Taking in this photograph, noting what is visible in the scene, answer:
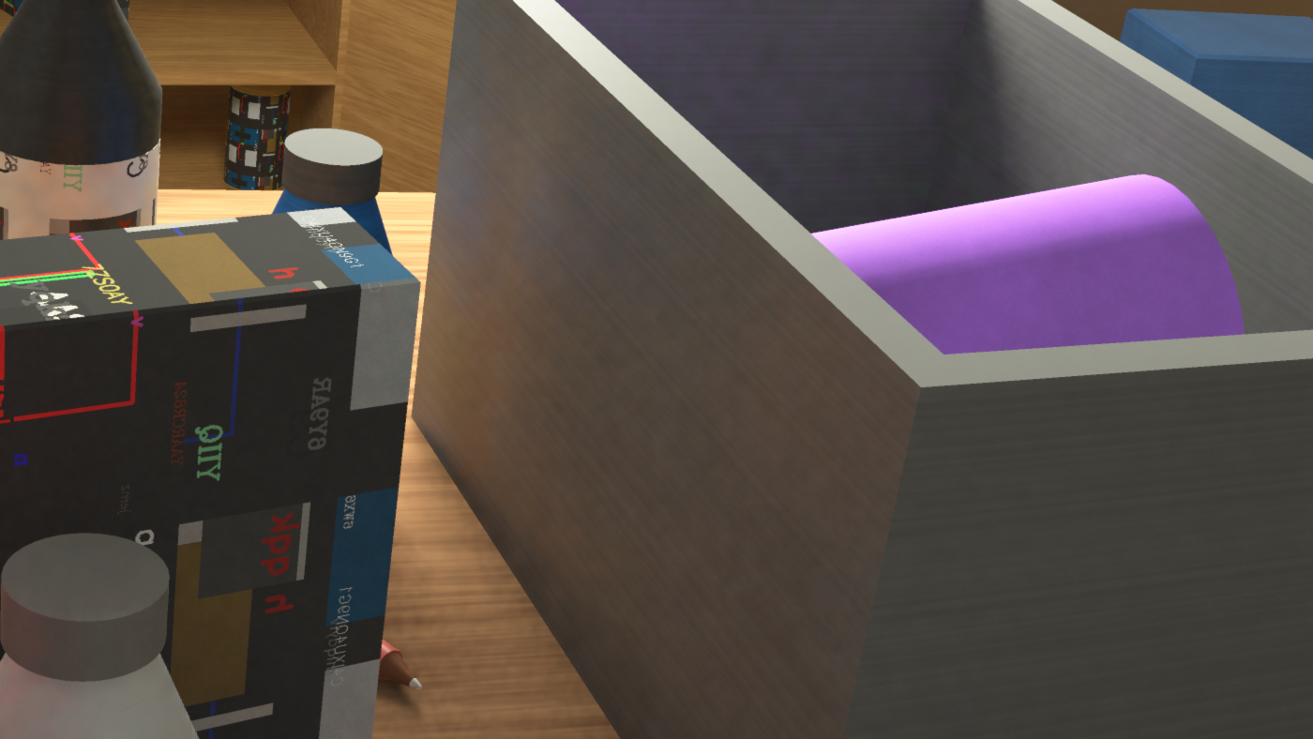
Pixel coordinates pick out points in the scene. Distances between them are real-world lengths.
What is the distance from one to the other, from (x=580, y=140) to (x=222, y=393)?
21.2 cm

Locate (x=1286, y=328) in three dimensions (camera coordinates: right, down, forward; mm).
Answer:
(183, -12, 647)

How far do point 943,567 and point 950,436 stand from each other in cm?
3.5

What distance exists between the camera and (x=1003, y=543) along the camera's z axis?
0.509 meters

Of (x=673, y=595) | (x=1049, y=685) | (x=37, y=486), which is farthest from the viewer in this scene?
(x=673, y=595)

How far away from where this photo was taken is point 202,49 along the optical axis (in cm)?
237.0

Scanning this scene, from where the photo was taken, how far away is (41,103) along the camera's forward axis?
701 mm

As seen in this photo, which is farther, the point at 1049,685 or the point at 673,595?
the point at 673,595

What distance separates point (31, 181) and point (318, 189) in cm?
10.3

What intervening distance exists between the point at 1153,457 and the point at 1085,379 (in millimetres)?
33

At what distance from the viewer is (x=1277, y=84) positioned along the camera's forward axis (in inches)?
91.46

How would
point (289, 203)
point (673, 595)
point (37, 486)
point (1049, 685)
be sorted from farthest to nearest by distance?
1. point (289, 203)
2. point (673, 595)
3. point (1049, 685)
4. point (37, 486)

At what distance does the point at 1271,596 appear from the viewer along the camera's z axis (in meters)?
0.555

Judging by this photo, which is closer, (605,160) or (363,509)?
(363,509)

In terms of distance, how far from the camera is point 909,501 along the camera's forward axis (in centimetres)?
49.1

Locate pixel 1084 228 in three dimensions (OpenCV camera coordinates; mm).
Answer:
(112, -37, 586)

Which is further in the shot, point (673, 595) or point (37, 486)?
point (673, 595)

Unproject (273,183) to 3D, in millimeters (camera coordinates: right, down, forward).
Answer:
(-422, -205, 2457)

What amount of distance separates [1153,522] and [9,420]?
0.262 meters

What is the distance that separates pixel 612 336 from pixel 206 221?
17.6 cm

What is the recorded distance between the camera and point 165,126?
2597 mm

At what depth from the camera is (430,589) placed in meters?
0.692

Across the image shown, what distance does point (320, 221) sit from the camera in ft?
1.573
